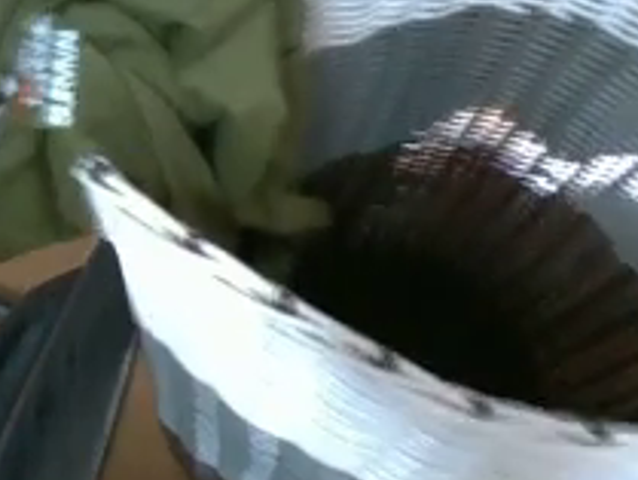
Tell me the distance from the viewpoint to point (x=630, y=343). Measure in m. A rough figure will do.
Roughly 0.76 m.
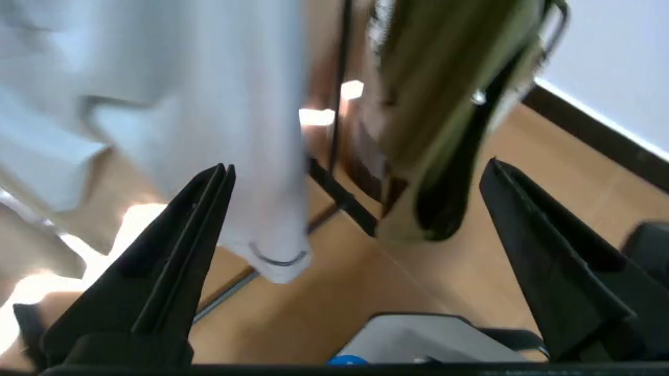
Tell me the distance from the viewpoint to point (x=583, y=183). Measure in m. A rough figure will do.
Roughly 1.03 m.
